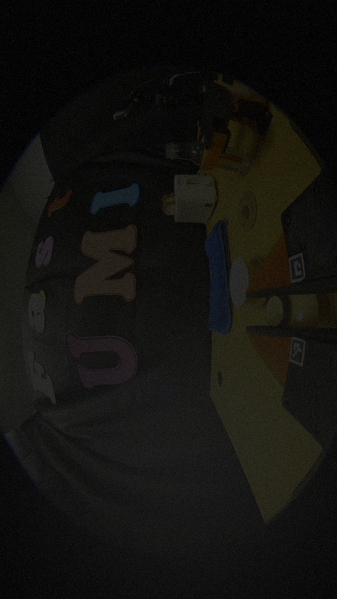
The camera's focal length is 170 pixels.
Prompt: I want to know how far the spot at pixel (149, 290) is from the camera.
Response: ~61.6 cm

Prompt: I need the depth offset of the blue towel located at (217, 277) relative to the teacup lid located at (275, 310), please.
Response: ~32.6 cm

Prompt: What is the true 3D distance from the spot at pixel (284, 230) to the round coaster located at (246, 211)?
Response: ~28.3 cm

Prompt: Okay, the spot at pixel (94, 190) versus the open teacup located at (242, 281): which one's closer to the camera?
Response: The open teacup located at (242, 281)

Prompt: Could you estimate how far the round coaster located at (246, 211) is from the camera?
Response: ~27.9 cm

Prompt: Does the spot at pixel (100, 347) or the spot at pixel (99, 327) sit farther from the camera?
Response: The spot at pixel (99, 327)

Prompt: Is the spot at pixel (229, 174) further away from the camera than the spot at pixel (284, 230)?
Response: Yes

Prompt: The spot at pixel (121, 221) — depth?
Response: ~64.1 cm

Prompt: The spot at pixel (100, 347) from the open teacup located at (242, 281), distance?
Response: ~50.7 cm

